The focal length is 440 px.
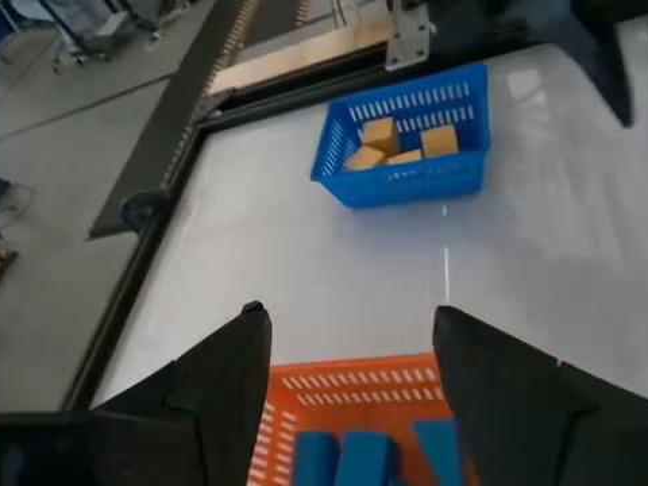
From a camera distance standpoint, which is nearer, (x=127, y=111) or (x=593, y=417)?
(x=593, y=417)

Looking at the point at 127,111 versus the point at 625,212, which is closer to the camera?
the point at 625,212

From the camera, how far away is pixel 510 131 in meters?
0.408

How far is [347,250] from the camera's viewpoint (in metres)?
0.403

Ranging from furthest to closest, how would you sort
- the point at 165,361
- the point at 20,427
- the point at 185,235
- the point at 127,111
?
the point at 127,111, the point at 185,235, the point at 165,361, the point at 20,427

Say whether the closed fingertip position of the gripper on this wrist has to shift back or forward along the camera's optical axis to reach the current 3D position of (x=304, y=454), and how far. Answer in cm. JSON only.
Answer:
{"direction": "forward", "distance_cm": 16.6}

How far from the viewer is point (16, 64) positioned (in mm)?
5002

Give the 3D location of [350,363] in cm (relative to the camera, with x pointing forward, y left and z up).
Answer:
(27.4, -1.6, -7.6)

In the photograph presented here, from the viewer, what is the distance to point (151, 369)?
1.364 ft

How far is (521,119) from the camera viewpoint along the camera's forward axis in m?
0.411

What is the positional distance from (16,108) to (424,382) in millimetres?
5200

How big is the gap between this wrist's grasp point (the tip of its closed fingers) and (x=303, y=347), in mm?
262

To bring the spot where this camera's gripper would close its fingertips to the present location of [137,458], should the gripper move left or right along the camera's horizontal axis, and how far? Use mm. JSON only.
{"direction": "left", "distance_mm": 25}

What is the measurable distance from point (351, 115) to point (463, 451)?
32.7cm

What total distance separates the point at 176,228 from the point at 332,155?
22.7 cm

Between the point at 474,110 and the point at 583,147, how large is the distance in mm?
98

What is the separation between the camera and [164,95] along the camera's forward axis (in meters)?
2.962

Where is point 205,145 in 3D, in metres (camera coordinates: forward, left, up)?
(0.619, 0.168, 0.139)

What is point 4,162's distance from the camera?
11.411 feet

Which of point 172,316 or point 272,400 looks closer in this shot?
point 272,400

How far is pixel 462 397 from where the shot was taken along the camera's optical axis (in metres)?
0.089

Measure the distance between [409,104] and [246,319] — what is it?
378 millimetres

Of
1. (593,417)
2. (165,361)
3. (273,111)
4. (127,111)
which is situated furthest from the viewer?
(127,111)

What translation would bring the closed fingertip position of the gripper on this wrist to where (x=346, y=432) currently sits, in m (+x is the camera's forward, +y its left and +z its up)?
(0.165, -0.006, -0.099)

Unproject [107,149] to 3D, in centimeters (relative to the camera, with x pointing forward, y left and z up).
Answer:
(283.8, 142.6, 61.7)

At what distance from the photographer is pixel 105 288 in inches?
77.92

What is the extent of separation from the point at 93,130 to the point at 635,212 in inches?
136.51
